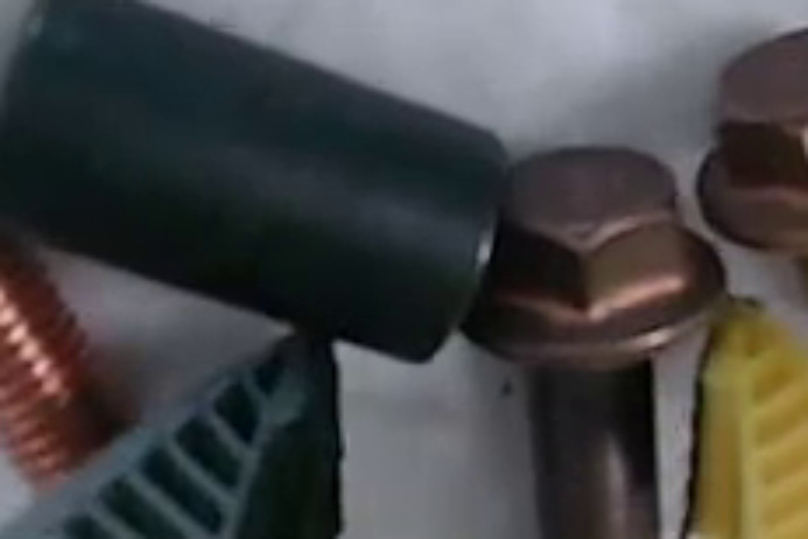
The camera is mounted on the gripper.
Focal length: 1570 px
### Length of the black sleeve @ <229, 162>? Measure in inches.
About 1.4 inches.

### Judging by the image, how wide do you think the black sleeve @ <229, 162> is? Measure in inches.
About 0.7 inches.

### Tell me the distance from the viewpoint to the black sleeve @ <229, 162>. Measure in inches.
About 4.3 inches.

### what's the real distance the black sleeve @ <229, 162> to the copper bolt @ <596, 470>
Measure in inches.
About 1.6 inches.

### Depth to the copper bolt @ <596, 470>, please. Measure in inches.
About 4.9 inches.

